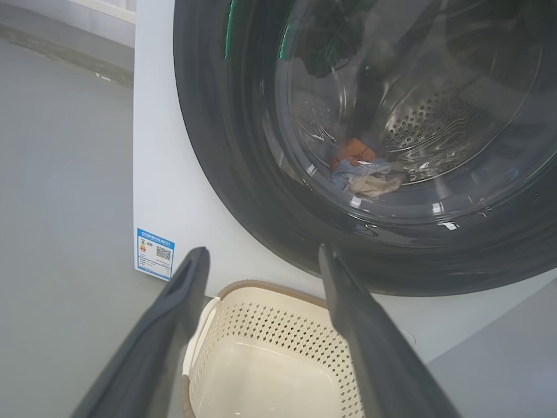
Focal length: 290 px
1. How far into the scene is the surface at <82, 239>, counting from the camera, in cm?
53.7 cm
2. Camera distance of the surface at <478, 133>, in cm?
32.2 cm
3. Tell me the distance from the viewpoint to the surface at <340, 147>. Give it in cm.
39.2 cm
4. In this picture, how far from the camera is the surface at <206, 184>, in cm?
36.2 cm
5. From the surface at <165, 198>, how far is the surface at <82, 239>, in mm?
277 mm
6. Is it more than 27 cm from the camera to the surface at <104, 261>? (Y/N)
Y
